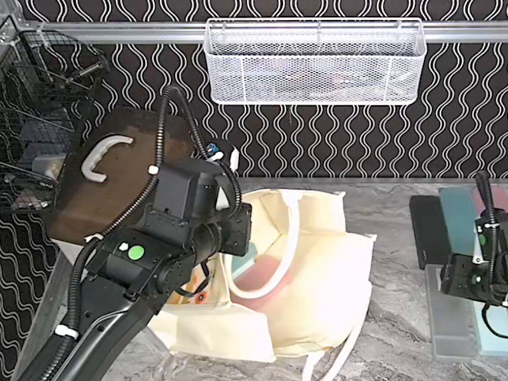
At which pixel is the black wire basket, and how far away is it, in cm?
(14, 146), 94.7 cm
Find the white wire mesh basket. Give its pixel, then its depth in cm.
(243, 60), 86.4 cm
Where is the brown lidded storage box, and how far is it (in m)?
(116, 154), 1.013 m
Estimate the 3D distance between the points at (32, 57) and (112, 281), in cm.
71.7
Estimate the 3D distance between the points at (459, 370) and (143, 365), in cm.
59.0
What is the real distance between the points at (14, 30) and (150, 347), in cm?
64.0
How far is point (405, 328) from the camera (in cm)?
98.0
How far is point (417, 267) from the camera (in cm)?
107.0
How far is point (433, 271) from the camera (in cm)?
103.4
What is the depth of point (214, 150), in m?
0.604
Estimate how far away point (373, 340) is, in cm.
96.6
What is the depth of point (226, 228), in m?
0.629
